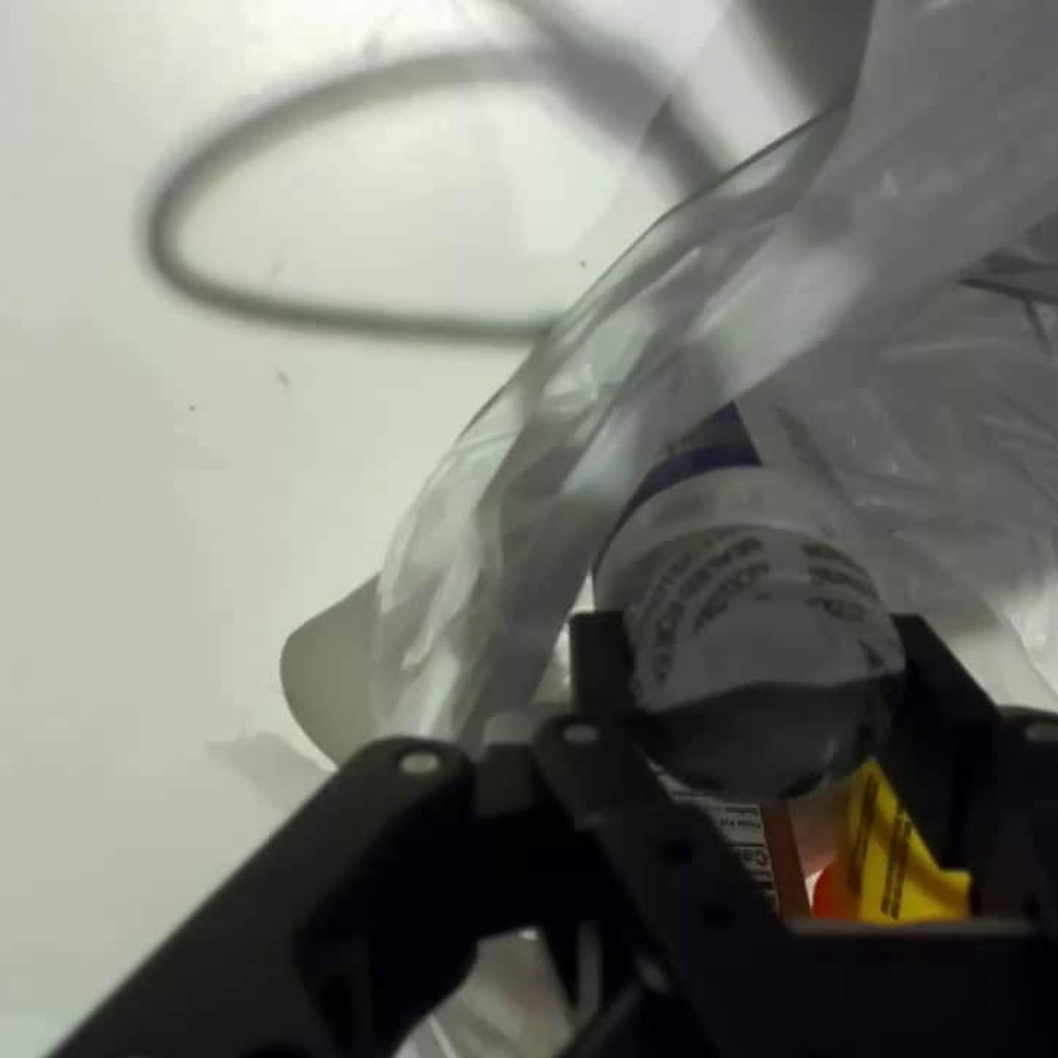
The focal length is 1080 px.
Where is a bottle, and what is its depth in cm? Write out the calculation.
Location: (731, 575)
Opposite edges: (631, 648), (862, 565)
Size in the image = sqrt((862 - 631)^2 + (648 - 565)^2) = 245 px
Actual size: about 3.4 cm
Depth = focal length * actual size / size in the image = 1080 * 3.4 / 245 = 15.0 cm
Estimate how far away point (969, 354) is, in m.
0.21
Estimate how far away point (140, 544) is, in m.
0.25
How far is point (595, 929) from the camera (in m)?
0.10
